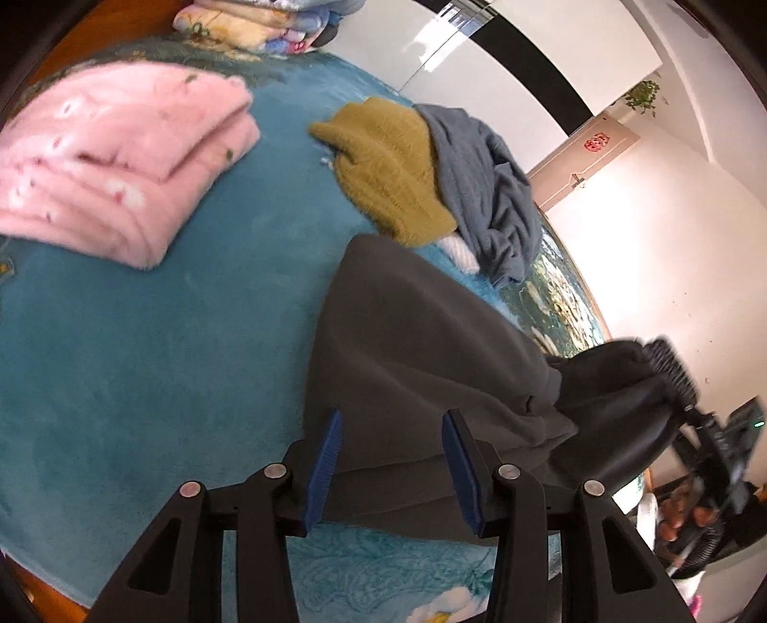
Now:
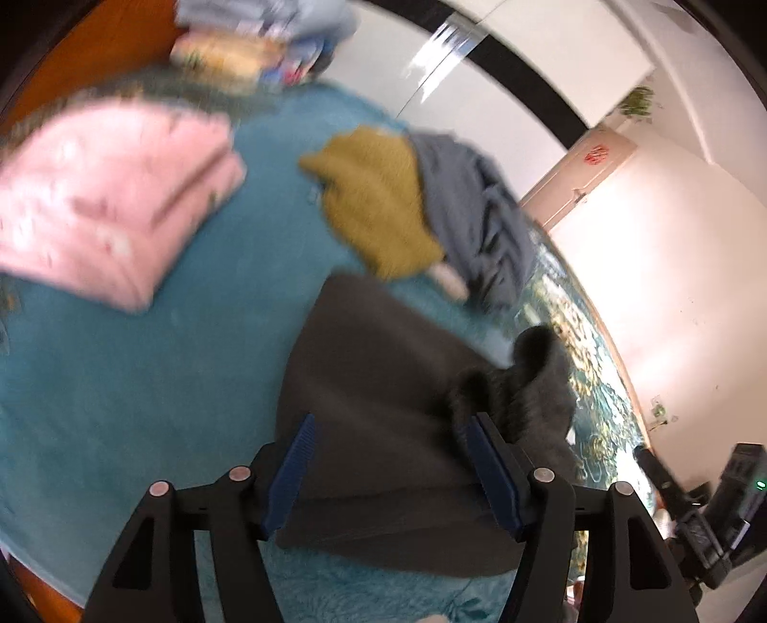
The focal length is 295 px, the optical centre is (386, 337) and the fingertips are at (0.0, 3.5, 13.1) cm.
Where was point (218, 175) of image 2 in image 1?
[235, 132]
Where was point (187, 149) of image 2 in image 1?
[206, 100]
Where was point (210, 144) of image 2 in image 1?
[230, 96]
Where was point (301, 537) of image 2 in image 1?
[334, 515]
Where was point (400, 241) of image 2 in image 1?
[415, 210]
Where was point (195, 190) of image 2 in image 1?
[211, 145]
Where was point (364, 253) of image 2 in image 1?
[380, 220]
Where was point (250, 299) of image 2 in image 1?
[269, 259]
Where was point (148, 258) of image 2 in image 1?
[162, 208]
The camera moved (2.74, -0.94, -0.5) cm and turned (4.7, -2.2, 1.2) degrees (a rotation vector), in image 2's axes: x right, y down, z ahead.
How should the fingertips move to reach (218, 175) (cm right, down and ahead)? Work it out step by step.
In image 1: (235, 132)
Lens distortion: noticeable, but triangulation still works here
Without the rotation = (235, 132) rotated by (-4.7, 2.2, -1.2) degrees = (252, 172)
Parallax in x = 252 − 218 = 34 px
Pixels from centre = 252 − 386 = -134 px
Depth = (focal length × move right − pixels from centre × move ahead) / parallax = (295 × 2.74 − (-134) × (-0.5)) / 34 = (808.3 − 67) / 34 = 741.3 / 34 = 21.8 cm
Right of the camera ≈ -16.2 cm
Down from the camera ≈ -15.6 cm
From the fingertips = (right, down, depth) − fingertips = (-16.2, -15.6, 21.8) − (0.0, 3.5, 13.1) = (-16.2, -19.1, 8.7) cm
Between the fingers? no
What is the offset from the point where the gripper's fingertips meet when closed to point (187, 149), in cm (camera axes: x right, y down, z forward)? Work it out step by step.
In image 1: (206, 100)
Lens distortion: too large to triangulate
Depth ≈ 16.4 cm
Right of the camera ≈ -16.5 cm
Down from the camera ≈ -15.6 cm
From the fingertips = (right, down, depth) − fingertips = (-16.5, -15.6, 16.4) − (0.0, 3.5, 13.1) = (-16.5, -19.1, 3.3) cm
Between the fingers? no
